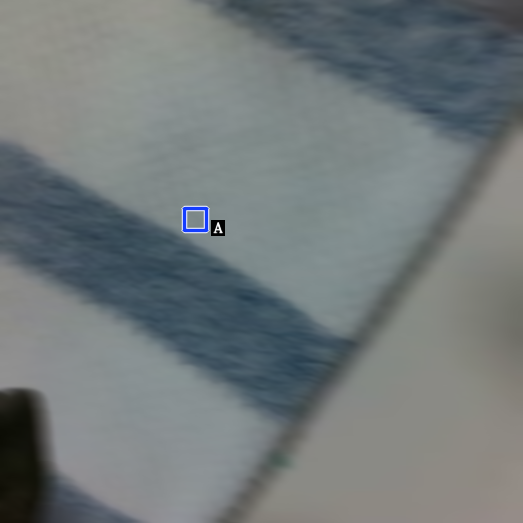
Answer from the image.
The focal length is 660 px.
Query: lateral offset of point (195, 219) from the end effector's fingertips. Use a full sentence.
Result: To be in line with point (195, 219), the fingertips should slide 3.0 cm to the left.
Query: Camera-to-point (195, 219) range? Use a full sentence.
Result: As far as I can tell, point (195, 219) is 27.7 cm from the camera.
